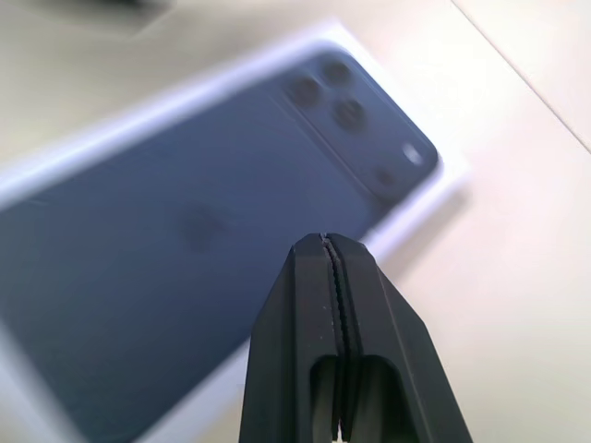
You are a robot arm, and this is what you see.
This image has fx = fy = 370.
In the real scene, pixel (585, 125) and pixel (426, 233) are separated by 149 millimetres, point to point.
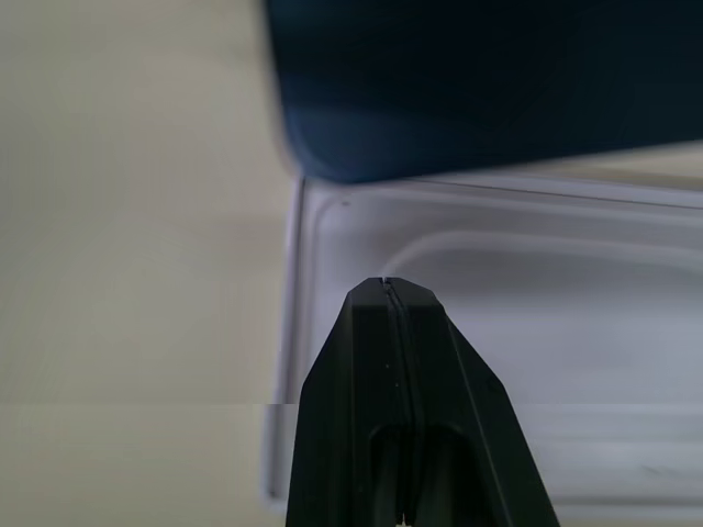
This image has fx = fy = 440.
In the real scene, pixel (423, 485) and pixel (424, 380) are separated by 15 millimetres, point to point.
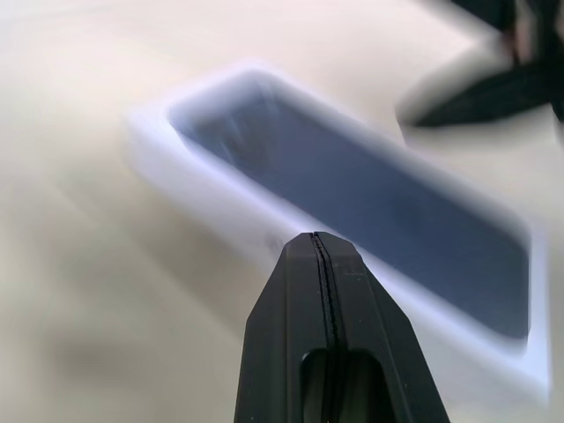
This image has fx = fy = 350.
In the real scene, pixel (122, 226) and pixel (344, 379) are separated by 119 millimetres, point to point.
